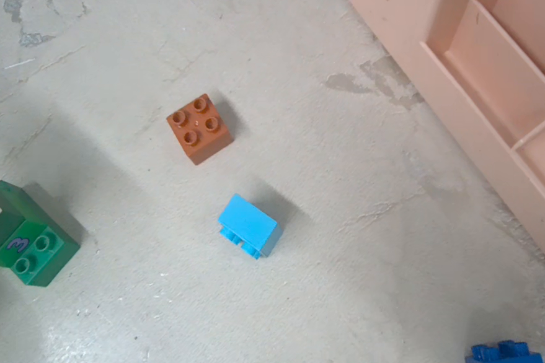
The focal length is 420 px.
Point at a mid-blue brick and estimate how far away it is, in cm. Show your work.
Location: (251, 230)
Edge pixels: (224, 210), (273, 245)
Span in the image = √((273 - 224)² + (245 - 210)²) = 60 px
Physical span ≈ 3.5 cm
Depth = focal length × physical span / span in the image = 420 × 3.5 / 60 = 24.5 cm
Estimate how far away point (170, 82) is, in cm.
31.2
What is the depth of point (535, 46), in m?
0.26
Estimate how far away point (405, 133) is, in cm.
29.4
